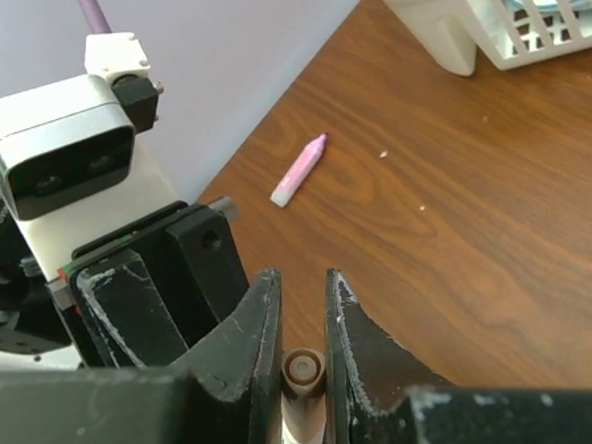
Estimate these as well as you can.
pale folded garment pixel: No pale folded garment in view
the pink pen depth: 60.0 cm
